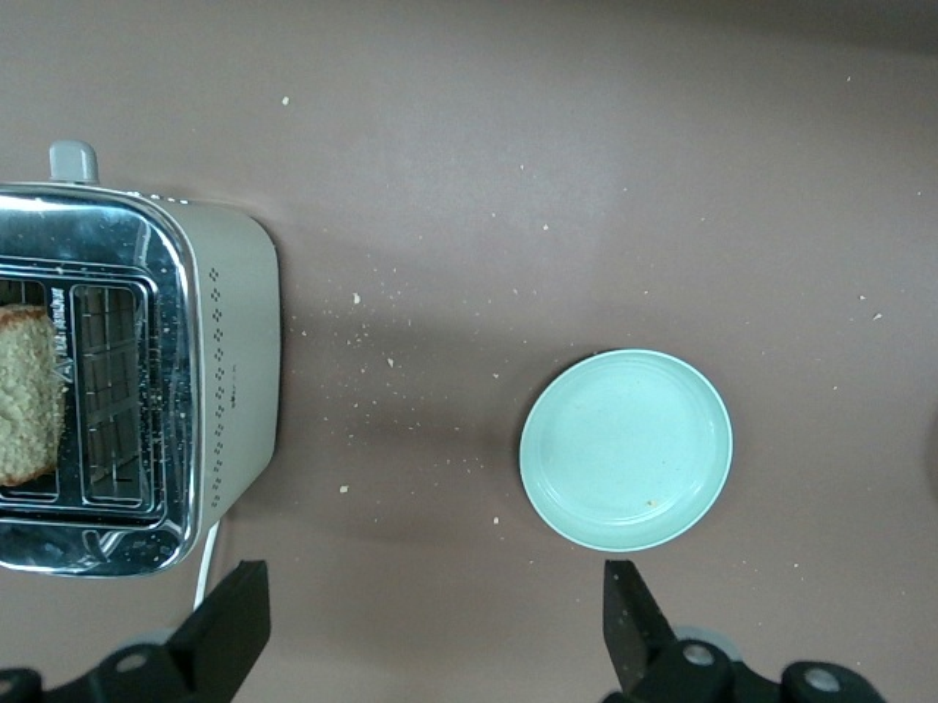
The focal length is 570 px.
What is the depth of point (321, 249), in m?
0.506
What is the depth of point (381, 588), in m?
0.573
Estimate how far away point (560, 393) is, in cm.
52.6
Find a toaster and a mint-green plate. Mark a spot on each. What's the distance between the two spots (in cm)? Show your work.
Toaster: pixel (157, 289), depth ≈ 32.9 cm
Mint-green plate: pixel (626, 440), depth ≈ 54.1 cm
Difference across the image ≈ 35.1 cm
Depth difference = 54.1 − 32.9 = 21.2 cm
Distance = √(difference across the image² + depth difference²) = √(35.1² + 21.2²) = 41.0 cm
